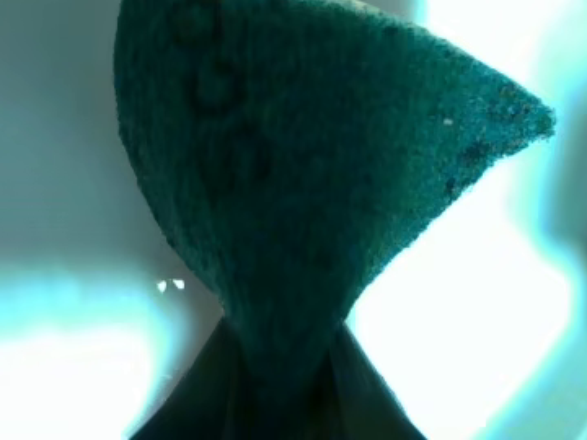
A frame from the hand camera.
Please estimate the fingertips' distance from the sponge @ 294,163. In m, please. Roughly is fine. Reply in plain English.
From the fingertips, the distance to the sponge @ 294,163 comes to 0.04 m.

